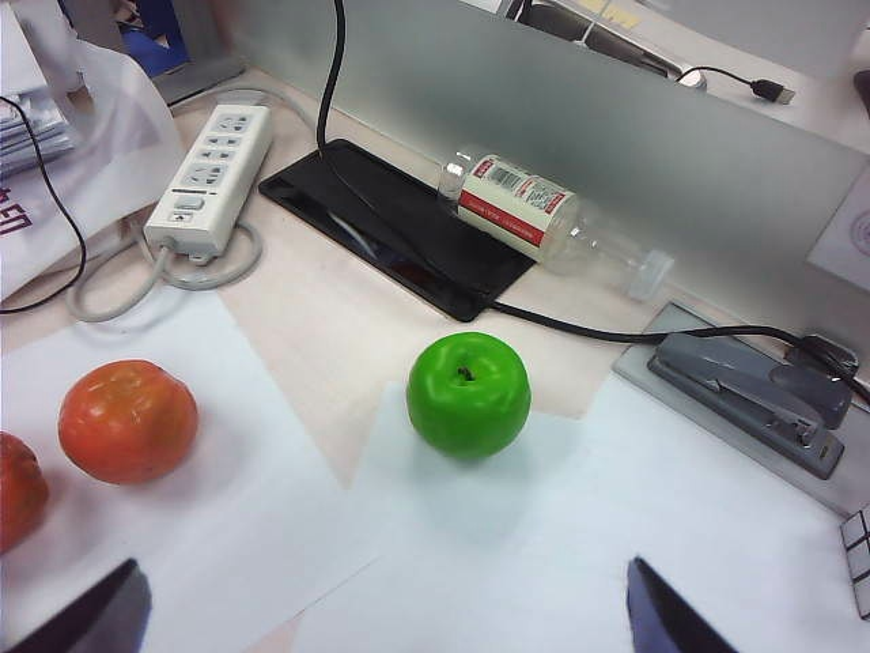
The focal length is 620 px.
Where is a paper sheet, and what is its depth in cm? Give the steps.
Position in the image: (509, 550)
Opposite edges: (355, 514), (833, 514)
Apparent size = 833 - 355 = 478 px
Real size ≈ 30.8 cm
Distance from the camera = focal length * real size / apparent size = 620 * 30.8 / 478 = 39.9 cm
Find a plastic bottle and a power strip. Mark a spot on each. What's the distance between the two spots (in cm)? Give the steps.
Plastic bottle: pixel (536, 216), depth ≈ 49.8 cm
Power strip: pixel (192, 221), depth ≈ 51.0 cm
Gap across the image ≈ 28.1 cm
Depth gap = 51.0 - 49.8 = 1.2 cm
Total distance = sqrt(gap across the image^2 + depth gap^2) = sqrt(28.1^2 + 1.2^2) = 28.1 cm
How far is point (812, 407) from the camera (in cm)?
39.0
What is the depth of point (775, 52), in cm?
48.6
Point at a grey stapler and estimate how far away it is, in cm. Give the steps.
Position in the image: (790, 407)
Opposite edges: (735, 424), (775, 361)
Apparent size = sqrt((775 - 735)^2 + (424 - 361)^2) = 75 px
Real size ≈ 5.2 cm
Distance from the camera = focal length * real size / apparent size = 620 * 5.2 / 75 = 43.0 cm
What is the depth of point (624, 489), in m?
0.409
